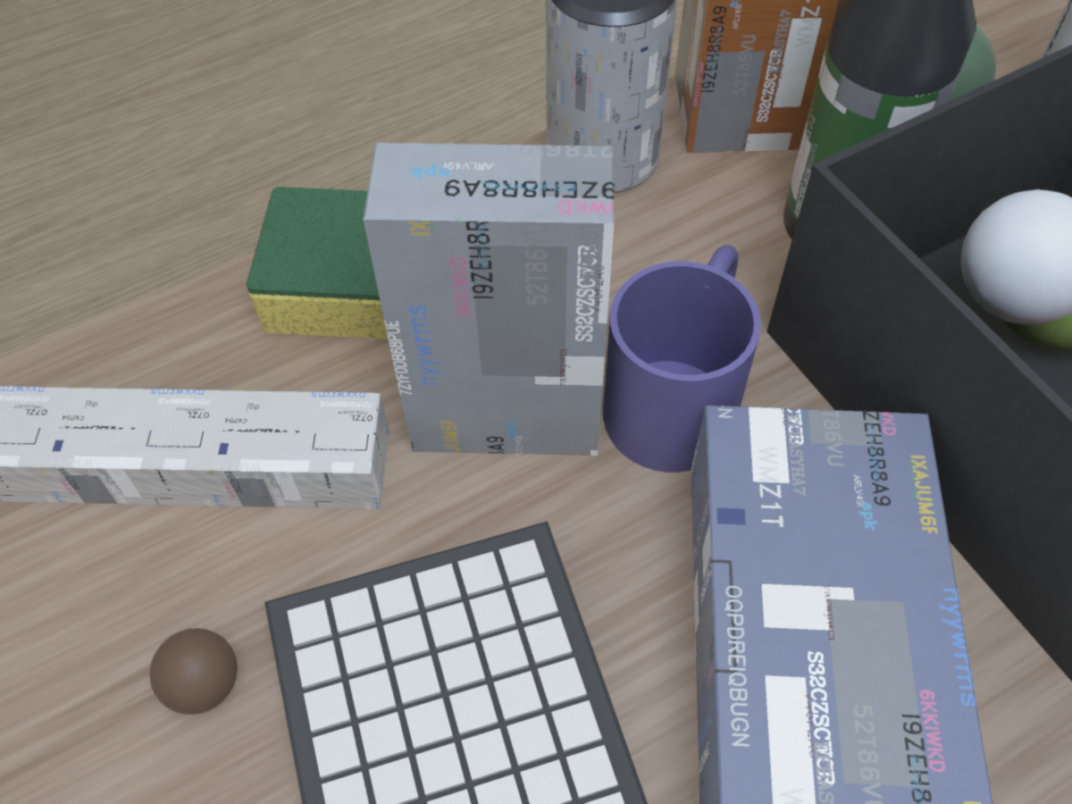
How far away from the viewer does the mug at (678, 339) sit?
53.8 centimeters
Compared with point (845, 108), is point (383, 283) farther from the camera? Return a boolean.
false
what is distance of the ball at (193, 671) to the camera
43.9 centimeters
If you measured from the camera, would the box at (495, 291) or point (1009, 61) be closer?
the box at (495, 291)
Need to know the nearer one: point (378, 418) or point (928, 800).
point (928, 800)
Straight-line distance, the ball at (193, 671) to the box at (495, 291)?
19.5 centimeters
How much is the distance from point (1009, 61) to the mug at (678, 339)?
32.3 centimeters
